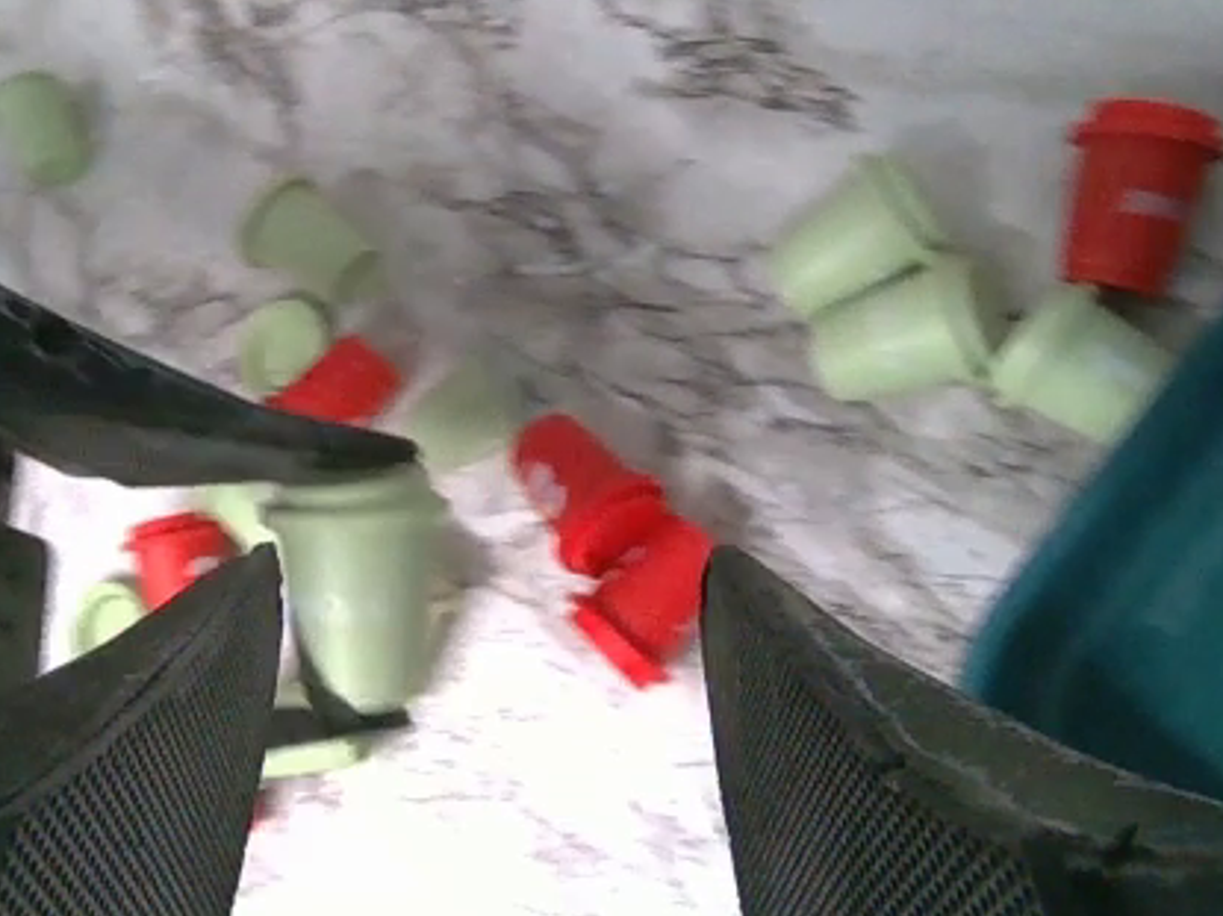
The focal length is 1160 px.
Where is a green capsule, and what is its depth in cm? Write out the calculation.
Pixel: (39, 122)
Edge pixels: (17, 76), (70, 181)
Size in the image = sqrt((70 - 17)**2 + (181 - 76)**2) = 118 px
True size ~ 4.5 cm
Depth = focal length * true size / size in the image = 1160 * 4.5 / 118 = 44.2 cm
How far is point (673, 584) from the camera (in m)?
0.31
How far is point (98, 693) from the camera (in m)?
0.10
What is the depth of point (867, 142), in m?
0.33
